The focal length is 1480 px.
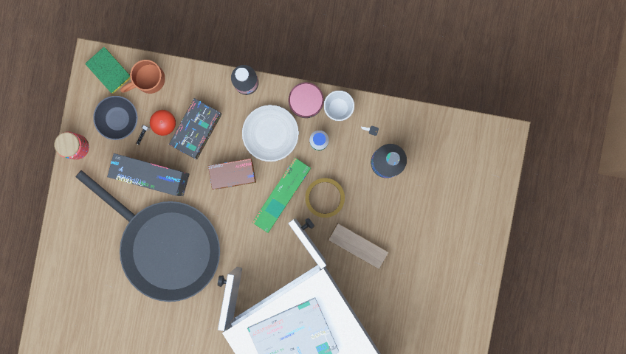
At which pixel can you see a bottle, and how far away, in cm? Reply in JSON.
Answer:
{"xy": [319, 140], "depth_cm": 344.6}

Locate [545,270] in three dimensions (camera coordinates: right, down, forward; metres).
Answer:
(0.689, 0.277, 4.393)

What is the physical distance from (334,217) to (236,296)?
0.303 m

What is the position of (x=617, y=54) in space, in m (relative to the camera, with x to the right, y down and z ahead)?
(0.906, -0.363, 4.404)

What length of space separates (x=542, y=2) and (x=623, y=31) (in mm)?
256

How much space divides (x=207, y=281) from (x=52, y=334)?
400 mm

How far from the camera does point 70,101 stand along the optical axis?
11.755 feet

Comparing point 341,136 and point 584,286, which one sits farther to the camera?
point 584,286

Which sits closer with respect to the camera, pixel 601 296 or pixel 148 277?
pixel 148 277

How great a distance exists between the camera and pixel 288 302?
319.0 centimetres

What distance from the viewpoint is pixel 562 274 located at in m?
4.392

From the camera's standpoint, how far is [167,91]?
358.3 centimetres

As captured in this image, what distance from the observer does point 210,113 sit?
138.03 inches

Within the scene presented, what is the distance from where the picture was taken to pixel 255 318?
319.0cm

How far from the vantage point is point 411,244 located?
357.7cm

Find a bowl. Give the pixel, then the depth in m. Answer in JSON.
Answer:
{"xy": [115, 117], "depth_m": 3.578}

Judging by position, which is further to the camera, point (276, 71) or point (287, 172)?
point (276, 71)

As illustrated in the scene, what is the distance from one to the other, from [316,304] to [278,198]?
18.13 inches

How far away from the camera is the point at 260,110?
139.97 inches
